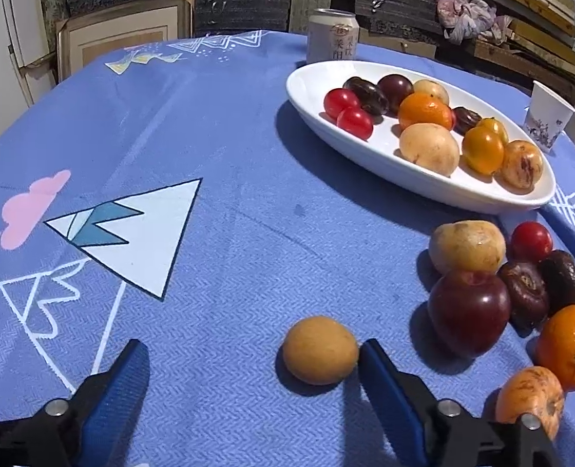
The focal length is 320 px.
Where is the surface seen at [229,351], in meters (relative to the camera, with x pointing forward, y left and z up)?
(0.123, 0.024, -0.049)

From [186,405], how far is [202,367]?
0.02 meters

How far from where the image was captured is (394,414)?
78 millimetres

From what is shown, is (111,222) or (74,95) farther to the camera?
(74,95)

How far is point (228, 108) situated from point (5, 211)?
0.711 feet

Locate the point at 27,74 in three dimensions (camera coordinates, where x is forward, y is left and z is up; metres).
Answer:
(0.882, 1.076, 0.737)

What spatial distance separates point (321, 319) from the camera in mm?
116

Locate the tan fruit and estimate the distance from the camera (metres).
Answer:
(320, 356), 0.104 metres

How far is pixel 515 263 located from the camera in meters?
0.15

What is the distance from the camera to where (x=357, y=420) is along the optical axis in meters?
0.11

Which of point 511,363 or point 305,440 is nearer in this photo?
point 305,440

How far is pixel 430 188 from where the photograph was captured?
0.17m

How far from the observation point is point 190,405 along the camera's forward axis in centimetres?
10.5

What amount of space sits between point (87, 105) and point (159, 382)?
33.5 cm

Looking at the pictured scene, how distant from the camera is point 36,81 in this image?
3.117ft

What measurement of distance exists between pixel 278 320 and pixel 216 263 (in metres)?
0.04

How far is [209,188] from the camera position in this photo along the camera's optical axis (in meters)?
0.19
